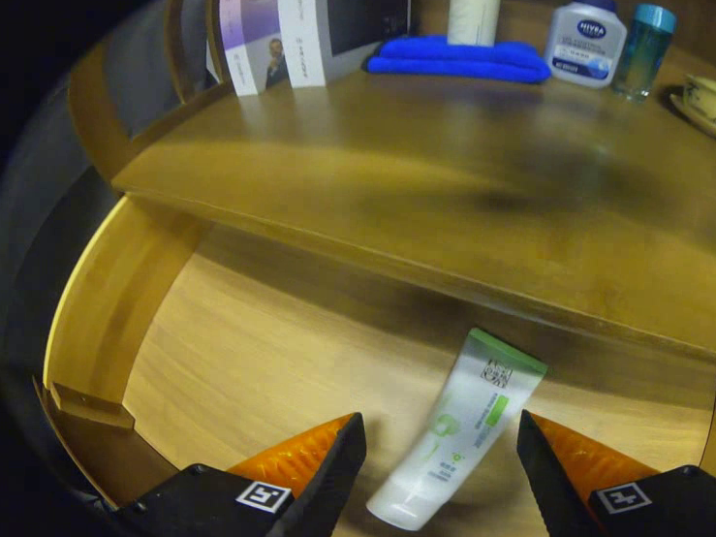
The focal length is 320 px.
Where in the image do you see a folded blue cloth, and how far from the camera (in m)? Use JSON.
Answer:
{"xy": [457, 59], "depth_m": 0.179}

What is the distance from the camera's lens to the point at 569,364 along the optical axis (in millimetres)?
160

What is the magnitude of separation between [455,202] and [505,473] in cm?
17.7

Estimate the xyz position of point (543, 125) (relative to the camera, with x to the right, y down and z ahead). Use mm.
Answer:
(93, -94, 136)

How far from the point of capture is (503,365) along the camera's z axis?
0.16m

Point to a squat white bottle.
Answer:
(585,40)

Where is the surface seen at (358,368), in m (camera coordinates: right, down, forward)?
(-0.002, 0.073, 0.195)

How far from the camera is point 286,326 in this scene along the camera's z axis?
226mm

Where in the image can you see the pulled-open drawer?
[113,292]

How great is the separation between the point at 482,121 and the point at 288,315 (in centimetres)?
19.2

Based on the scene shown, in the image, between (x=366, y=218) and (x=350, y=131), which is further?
(x=350, y=131)

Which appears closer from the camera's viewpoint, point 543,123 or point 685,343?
point 685,343

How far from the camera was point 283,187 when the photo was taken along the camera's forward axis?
0.13m

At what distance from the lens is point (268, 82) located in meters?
0.23

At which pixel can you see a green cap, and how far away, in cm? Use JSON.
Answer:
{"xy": [509, 352], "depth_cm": 16.8}

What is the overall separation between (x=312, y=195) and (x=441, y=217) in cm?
5.3

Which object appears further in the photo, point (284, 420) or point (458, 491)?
point (284, 420)

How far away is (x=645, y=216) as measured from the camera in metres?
0.09

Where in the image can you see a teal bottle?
(644, 49)

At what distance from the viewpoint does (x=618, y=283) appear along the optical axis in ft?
0.25

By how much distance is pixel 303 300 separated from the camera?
235mm

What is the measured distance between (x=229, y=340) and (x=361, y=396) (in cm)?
11.9
